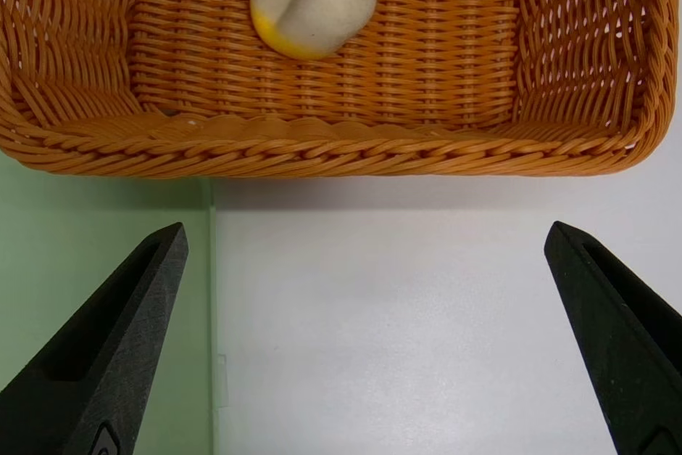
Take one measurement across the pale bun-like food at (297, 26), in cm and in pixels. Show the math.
True span ≈ 5.8 cm
Opposite edges: (254, 26), (363, 26)
Span in the image = 363 - 254 = 109 px
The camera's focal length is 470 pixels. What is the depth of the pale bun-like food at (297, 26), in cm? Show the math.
Distance from the camera = focal length * true span / span in the image = 470 * 5.8 / 109 = 25.0 cm
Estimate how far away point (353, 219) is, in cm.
28.6
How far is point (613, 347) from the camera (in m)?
0.088
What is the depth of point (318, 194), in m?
0.285
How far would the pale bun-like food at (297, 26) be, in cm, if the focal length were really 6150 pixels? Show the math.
Distance from the camera = focal length * true span / span in the image = 6150 * 5.8 / 109 = 327.2 cm
